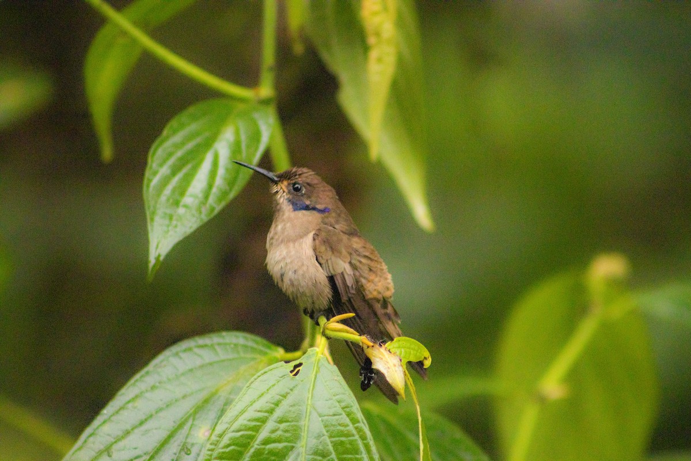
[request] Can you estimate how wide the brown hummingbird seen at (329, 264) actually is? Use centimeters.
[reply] 3.6 centimeters
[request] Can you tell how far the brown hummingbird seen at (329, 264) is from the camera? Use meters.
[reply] 0.349 meters
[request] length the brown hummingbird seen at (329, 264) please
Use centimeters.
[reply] 10.5 centimeters
